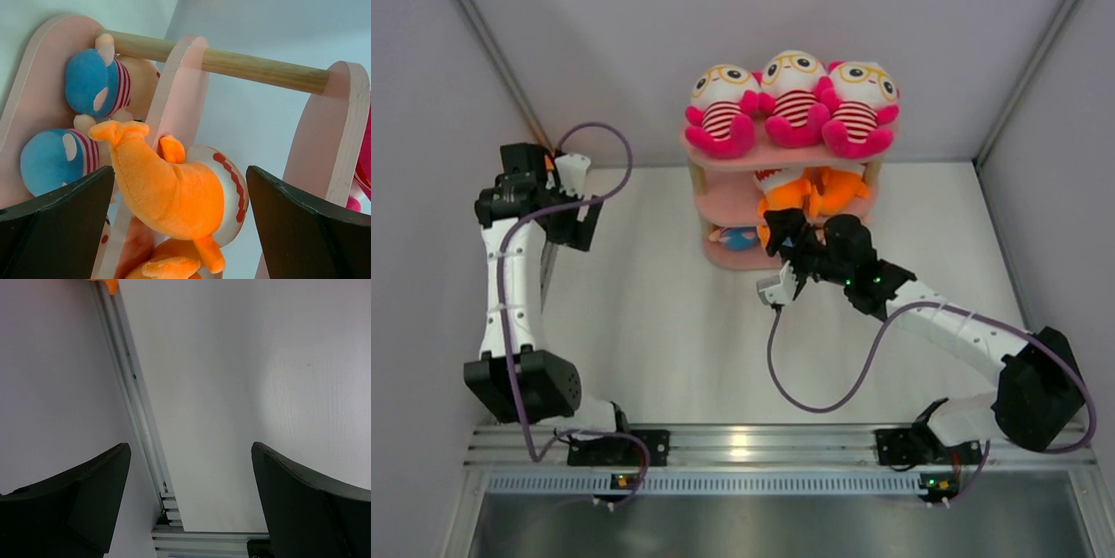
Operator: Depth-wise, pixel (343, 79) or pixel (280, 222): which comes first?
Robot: pixel (280, 222)
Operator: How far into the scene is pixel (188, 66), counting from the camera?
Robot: 250 mm
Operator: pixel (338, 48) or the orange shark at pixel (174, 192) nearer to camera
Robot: the orange shark at pixel (174, 192)
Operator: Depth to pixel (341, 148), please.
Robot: 180 mm
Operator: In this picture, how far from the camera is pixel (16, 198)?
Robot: 277 mm
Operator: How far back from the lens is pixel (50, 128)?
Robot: 294 mm
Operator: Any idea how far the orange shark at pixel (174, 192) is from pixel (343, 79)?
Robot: 189 mm
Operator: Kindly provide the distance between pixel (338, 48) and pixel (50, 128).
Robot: 643 mm
